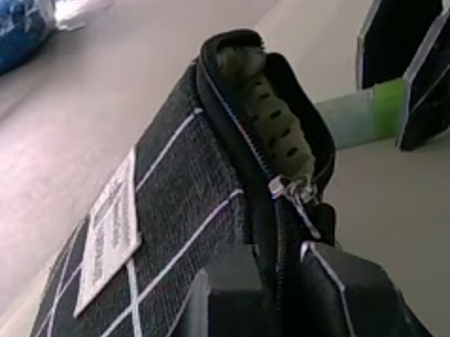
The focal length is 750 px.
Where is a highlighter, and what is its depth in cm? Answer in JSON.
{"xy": [367, 116], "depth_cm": 29.4}
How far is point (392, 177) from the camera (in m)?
0.272
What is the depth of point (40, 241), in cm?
35.4
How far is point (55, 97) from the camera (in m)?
0.557
